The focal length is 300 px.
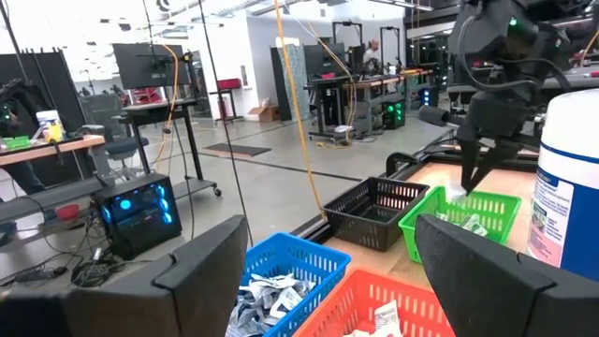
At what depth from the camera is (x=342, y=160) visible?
3169 mm

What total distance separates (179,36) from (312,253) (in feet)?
17.149

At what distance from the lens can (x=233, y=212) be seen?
2.310 metres

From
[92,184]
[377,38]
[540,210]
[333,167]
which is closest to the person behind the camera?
[540,210]

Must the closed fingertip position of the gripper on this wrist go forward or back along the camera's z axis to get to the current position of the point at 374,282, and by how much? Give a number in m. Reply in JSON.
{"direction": "forward", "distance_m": 0.171}

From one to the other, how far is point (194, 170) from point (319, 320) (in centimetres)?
304.1

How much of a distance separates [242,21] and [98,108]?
9.917 ft

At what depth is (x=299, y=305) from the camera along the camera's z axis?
0.260 metres

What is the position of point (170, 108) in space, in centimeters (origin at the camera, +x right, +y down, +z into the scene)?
(-109.5, -52.9, 251.7)

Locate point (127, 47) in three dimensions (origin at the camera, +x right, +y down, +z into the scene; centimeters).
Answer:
(-115.5, -82.3, 198.8)

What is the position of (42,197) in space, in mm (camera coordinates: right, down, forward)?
(-1552, 152, 1792)

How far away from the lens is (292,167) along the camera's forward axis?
3178 millimetres

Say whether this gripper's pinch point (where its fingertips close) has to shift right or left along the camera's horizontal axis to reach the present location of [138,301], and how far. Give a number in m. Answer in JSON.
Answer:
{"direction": "left", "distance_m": 0.037}

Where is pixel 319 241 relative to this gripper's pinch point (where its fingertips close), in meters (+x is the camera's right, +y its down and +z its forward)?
(0.015, 0.083, 0.331)

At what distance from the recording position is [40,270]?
180.1cm

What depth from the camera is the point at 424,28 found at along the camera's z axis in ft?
14.814

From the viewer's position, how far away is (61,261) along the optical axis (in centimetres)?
188.6

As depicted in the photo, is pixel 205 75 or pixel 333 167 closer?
pixel 333 167

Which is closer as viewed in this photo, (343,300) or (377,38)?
(343,300)

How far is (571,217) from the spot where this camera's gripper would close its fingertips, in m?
0.164

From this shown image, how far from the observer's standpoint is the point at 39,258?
1919 millimetres

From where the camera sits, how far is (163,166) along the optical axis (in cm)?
325.1

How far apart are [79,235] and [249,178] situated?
144.0 cm

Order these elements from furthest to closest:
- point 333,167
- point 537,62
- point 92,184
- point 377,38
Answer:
point 377,38 > point 333,167 > point 92,184 > point 537,62

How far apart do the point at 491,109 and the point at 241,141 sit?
4255 mm

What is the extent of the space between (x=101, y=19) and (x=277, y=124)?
2.842m

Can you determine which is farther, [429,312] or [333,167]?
[333,167]
